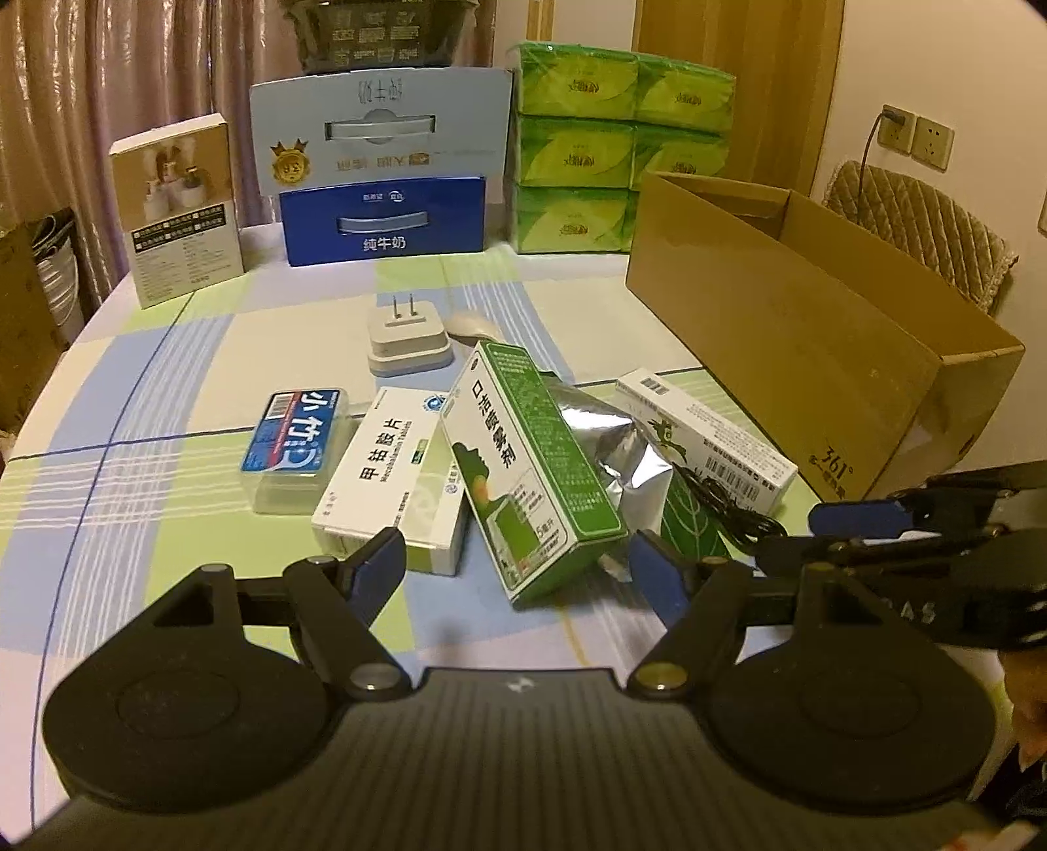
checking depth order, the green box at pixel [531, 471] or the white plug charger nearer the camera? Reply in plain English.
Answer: The green box is in front.
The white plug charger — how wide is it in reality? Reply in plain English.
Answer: Around 2.2in, I'd say.
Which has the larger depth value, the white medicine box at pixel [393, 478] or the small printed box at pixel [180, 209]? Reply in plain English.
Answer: The small printed box.
